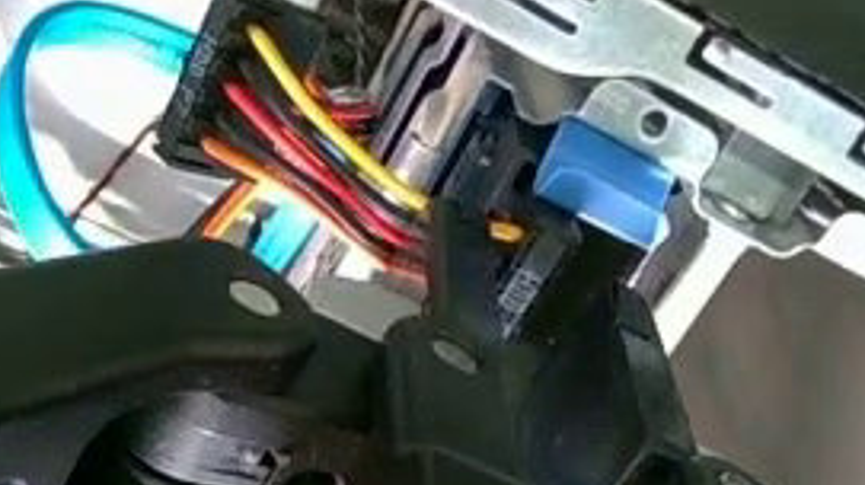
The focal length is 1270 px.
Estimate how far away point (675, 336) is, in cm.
16.8
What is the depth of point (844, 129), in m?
0.140
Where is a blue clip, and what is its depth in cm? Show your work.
Location: (592, 177)
Edges: (543, 150), (666, 211)
Size in pixels = √((666 − 543)² + (211 − 150)²) = 137 px
Physical size ≈ 1.6 cm
Depth = focal length × physical size / size in pixels = 1270 × 1.6 / 137 = 14.8 cm
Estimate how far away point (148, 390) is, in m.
0.099
